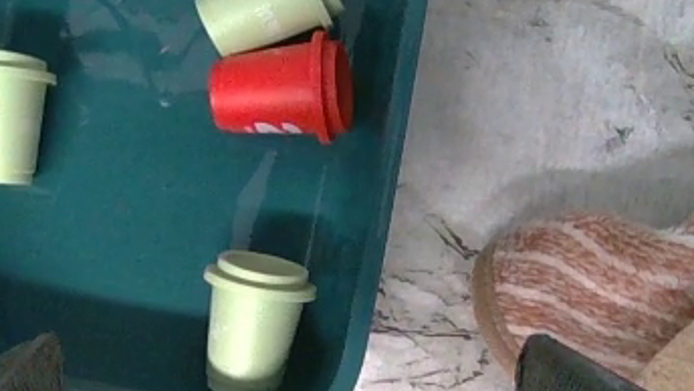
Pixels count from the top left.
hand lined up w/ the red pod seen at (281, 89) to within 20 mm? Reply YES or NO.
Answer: NO.
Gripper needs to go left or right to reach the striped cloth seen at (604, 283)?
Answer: Easy: right.
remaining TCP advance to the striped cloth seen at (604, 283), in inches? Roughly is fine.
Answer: 3 in forward.
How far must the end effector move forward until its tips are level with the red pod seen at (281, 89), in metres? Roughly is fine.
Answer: Around 0.13 m forward.
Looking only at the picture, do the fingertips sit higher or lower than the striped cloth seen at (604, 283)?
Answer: In the picture, the fingertips appear lower than the striped cloth seen at (604, 283).
